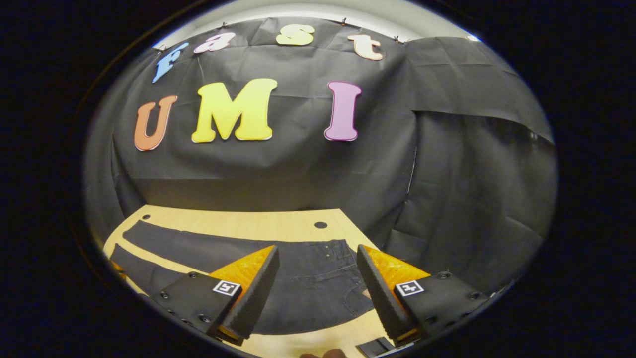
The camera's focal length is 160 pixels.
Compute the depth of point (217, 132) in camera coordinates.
Roughly 512 mm.
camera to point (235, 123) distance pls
Roughly 522 mm.
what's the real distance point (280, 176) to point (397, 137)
Roughly 644 mm.
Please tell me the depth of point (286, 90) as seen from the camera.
Roughly 544 mm.
